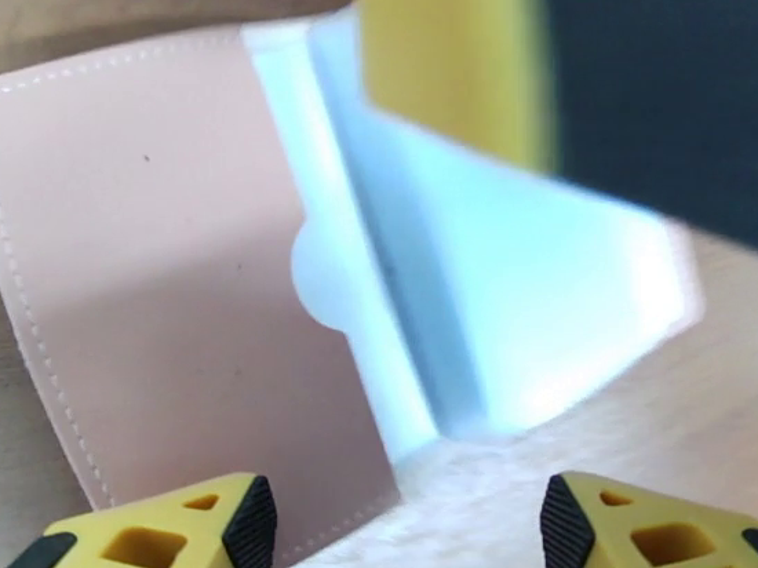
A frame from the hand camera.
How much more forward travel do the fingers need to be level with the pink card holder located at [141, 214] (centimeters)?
around 3.6 centimeters
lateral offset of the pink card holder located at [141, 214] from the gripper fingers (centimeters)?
left by 5.7 centimeters
